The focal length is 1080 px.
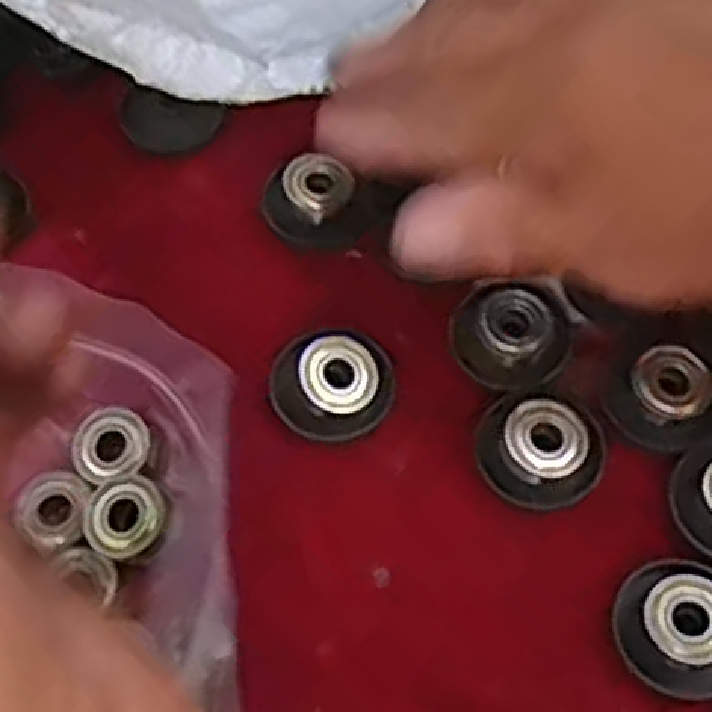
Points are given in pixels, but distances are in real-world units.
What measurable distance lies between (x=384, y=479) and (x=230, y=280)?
7.9 cm

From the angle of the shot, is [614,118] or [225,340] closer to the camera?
[614,118]

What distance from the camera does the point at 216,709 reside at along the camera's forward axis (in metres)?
0.244

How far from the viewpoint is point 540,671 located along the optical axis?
0.261 meters

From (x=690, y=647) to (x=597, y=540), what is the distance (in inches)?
1.42

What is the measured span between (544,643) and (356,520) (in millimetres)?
56

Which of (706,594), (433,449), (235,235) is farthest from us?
(235,235)

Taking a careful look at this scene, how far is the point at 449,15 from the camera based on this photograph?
0.904 ft

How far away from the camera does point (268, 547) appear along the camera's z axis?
0.904 ft

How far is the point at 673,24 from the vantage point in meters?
0.236

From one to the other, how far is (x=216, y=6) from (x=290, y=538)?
17.4 cm

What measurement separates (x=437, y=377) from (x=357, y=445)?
0.030 metres

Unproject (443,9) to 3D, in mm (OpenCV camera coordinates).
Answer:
(22, -88, 279)

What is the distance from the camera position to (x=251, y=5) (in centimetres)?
34.8

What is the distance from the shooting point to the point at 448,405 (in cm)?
29.6

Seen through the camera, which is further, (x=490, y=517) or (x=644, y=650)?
(x=490, y=517)

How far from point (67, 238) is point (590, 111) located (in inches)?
6.54

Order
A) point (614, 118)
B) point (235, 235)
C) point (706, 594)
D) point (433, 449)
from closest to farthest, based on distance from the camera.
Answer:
point (614, 118) < point (706, 594) < point (433, 449) < point (235, 235)

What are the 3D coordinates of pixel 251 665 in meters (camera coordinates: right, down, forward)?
(-0.026, 0.076, 0.263)

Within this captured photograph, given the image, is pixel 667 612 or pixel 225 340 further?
pixel 225 340

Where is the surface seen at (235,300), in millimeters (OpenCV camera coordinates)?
(-36, -16, 318)

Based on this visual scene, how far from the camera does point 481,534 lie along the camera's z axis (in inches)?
10.95

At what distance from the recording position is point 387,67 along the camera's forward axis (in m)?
0.285
